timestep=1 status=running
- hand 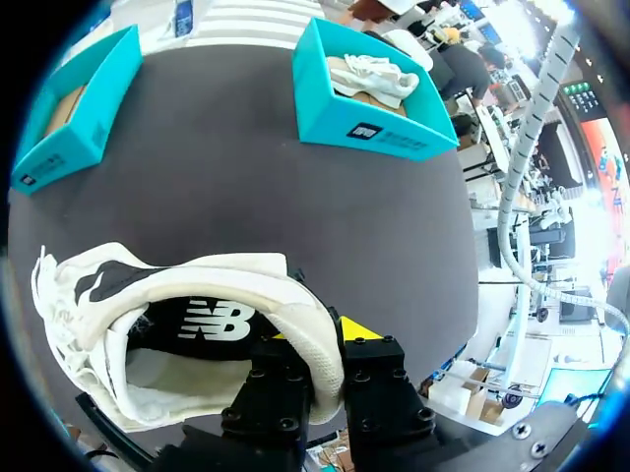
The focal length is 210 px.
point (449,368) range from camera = 149.6 centimetres
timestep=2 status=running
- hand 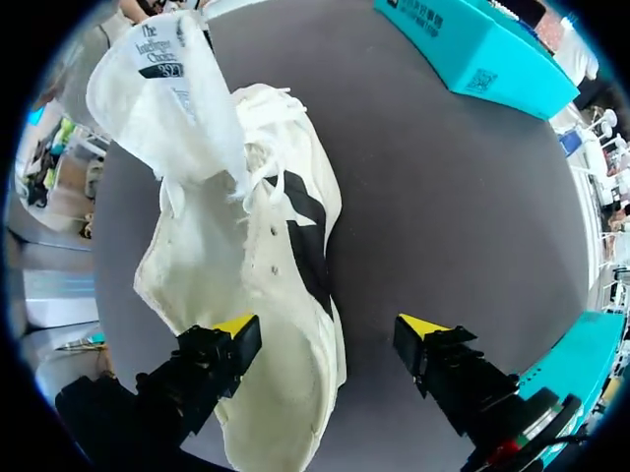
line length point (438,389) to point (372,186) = 16.3 centimetres
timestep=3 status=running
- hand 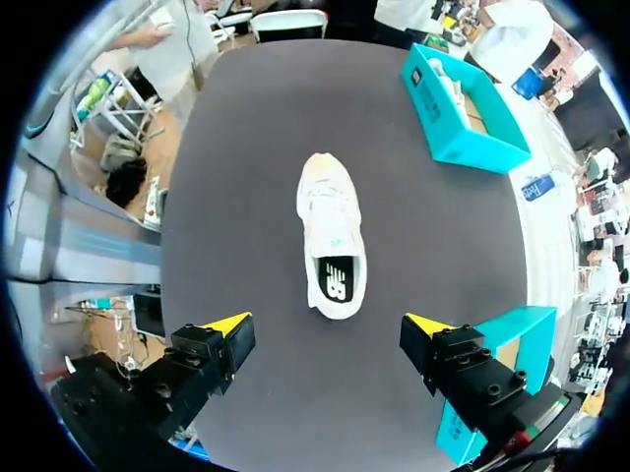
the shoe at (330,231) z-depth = 28.4 centimetres
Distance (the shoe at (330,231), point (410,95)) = 51.4 centimetres
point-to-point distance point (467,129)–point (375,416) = 63.2 centimetres
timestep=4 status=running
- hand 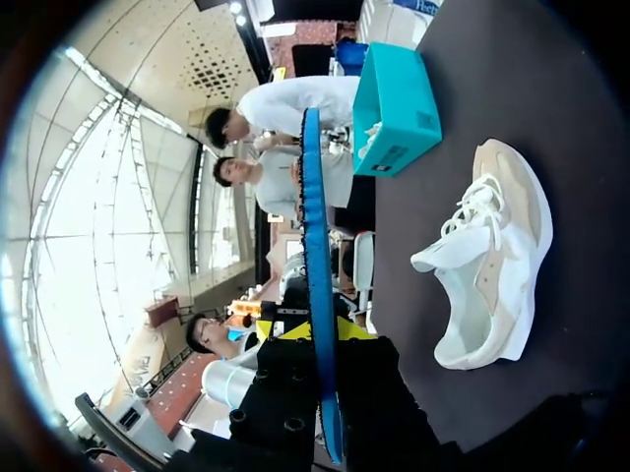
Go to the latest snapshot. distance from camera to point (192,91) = 389.6 centimetres
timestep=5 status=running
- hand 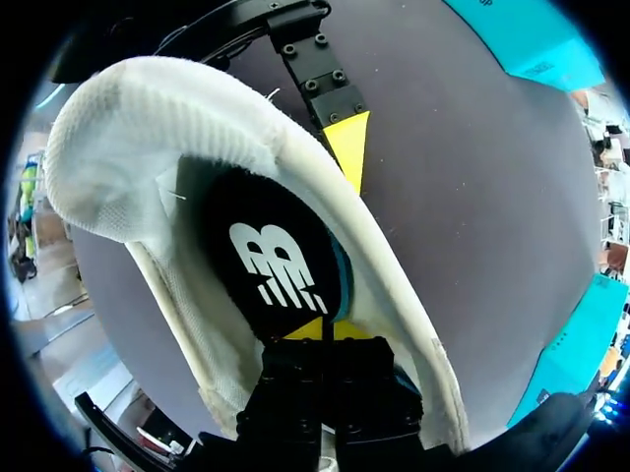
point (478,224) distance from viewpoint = 12.9 centimetres
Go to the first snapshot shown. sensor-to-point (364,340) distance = 8.7 centimetres
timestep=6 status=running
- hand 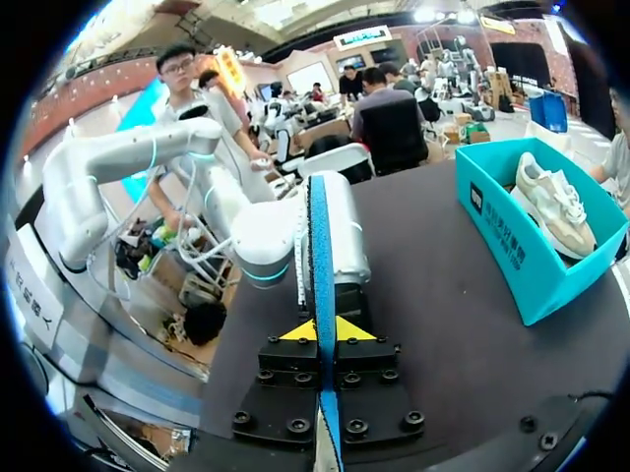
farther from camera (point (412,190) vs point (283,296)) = point (412,190)
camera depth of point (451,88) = 299.3 centimetres
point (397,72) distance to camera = 177.2 centimetres
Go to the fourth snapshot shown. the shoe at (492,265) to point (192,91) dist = 718.4 centimetres
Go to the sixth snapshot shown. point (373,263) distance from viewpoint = 43.1 centimetres
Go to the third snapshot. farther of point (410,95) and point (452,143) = point (410,95)
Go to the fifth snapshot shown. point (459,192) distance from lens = 12.6 centimetres
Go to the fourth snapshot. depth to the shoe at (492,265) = 14.5 centimetres
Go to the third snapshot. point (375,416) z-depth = 32.8 centimetres
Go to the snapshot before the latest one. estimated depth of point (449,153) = 12.1 centimetres
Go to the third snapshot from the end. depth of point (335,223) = 182.2 centimetres
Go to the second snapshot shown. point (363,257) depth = 17.3 centimetres
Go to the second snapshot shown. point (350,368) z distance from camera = 16.3 centimetres
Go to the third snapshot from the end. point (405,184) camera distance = 58.9 centimetres
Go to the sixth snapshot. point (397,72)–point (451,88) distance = 257.1 centimetres
